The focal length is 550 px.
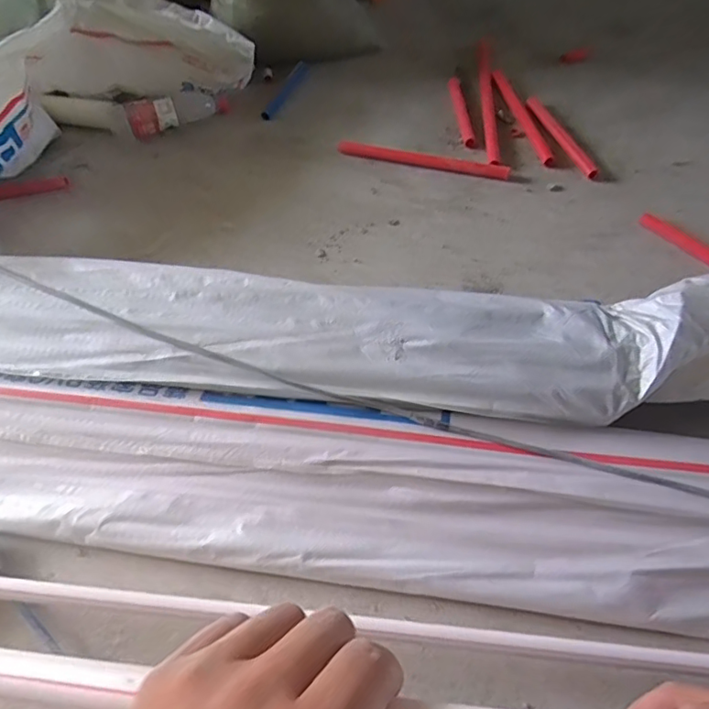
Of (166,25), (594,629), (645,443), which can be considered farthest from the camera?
(166,25)

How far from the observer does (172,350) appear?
705 mm

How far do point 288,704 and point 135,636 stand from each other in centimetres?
48.2

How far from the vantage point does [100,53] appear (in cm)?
100.3

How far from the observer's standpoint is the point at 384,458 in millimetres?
633

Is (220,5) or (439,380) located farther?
(220,5)

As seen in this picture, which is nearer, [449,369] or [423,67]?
[449,369]

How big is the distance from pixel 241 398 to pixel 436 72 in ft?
2.66

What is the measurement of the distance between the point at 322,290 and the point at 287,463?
22.3 centimetres

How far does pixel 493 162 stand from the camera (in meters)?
0.93

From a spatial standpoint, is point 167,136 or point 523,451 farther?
point 167,136

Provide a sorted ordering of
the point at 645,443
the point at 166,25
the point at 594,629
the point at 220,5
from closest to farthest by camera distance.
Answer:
1. the point at 594,629
2. the point at 645,443
3. the point at 166,25
4. the point at 220,5

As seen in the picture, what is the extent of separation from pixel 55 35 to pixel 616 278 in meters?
1.00

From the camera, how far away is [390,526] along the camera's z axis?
60.3 cm

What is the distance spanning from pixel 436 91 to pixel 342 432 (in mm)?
759

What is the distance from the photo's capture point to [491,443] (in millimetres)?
636

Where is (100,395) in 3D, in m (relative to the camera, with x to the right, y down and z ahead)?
(-0.322, 0.052, 0.702)

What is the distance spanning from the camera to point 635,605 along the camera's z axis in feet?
1.80

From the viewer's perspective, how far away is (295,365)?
26.63 inches

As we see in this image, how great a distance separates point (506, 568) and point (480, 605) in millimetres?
47

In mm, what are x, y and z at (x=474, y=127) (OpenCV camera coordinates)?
(221, -416, 1018)

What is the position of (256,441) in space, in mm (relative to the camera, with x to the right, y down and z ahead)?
(-116, 102, 657)

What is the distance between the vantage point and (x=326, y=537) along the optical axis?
604 millimetres
